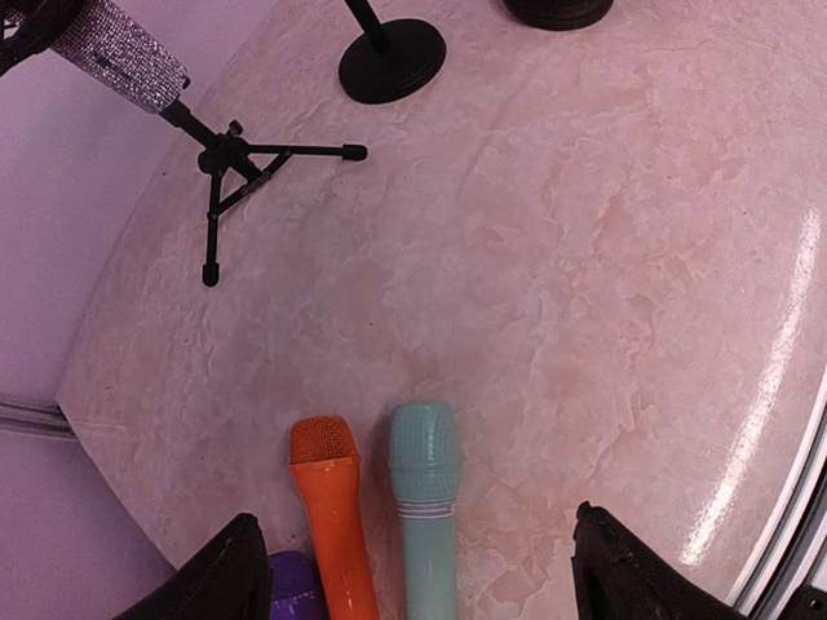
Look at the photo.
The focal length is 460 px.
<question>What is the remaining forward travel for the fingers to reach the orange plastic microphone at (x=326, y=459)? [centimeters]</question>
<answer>14.3 cm.</answer>
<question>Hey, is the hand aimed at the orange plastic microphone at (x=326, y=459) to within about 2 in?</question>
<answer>No.</answer>
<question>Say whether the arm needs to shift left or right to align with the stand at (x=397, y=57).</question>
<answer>Left.</answer>
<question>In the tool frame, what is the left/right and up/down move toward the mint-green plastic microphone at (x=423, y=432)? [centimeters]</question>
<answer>Right 0.4 cm and down 9.4 cm.</answer>
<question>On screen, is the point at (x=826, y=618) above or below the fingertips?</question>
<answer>Below.</answer>
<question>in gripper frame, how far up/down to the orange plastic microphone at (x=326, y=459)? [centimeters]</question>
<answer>Down 11.8 cm.</answer>
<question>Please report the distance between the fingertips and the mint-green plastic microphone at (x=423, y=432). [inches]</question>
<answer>6.8 in.</answer>
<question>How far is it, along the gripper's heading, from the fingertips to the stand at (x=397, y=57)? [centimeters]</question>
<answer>38.9 cm.</answer>
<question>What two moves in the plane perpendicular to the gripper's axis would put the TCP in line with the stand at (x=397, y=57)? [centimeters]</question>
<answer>Left 1.6 cm and up 13.2 cm.</answer>
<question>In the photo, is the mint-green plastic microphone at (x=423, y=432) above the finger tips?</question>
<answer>Yes.</answer>
